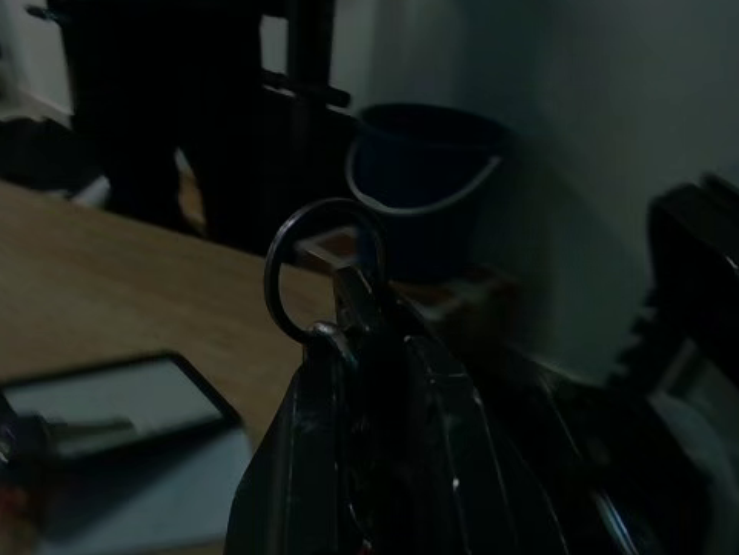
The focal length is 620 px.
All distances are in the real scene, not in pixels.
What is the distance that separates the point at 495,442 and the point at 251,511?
0.099 ft

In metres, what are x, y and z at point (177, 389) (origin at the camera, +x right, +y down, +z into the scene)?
(-0.095, 0.055, 0.298)

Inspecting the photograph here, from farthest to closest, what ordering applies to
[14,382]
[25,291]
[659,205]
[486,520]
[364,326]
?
[25,291] > [14,382] > [659,205] > [364,326] > [486,520]

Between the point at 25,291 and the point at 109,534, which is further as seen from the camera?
the point at 25,291

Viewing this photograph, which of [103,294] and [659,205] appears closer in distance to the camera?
[659,205]

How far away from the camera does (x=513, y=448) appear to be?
0.08 m

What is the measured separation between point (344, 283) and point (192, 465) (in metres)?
0.18

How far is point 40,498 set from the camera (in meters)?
0.24

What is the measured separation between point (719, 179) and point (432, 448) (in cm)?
13.7

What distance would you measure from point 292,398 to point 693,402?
14.9 centimetres

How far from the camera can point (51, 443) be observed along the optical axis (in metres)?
0.23

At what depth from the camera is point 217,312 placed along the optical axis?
36.9 cm

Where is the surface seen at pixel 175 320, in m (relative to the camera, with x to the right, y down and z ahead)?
(-0.114, 0.025, 0.356)

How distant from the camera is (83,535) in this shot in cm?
22.8

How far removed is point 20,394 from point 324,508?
0.24 meters

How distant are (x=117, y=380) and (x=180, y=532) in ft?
0.29

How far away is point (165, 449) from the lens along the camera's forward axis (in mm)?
266

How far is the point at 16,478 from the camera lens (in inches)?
8.57

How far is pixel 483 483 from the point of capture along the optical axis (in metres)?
0.07

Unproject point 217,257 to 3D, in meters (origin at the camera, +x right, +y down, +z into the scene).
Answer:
(-0.106, -0.014, 0.425)

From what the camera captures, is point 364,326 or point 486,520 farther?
point 364,326

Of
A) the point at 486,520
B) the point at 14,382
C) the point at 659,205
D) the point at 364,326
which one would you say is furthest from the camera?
the point at 14,382

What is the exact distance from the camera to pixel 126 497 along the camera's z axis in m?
0.25
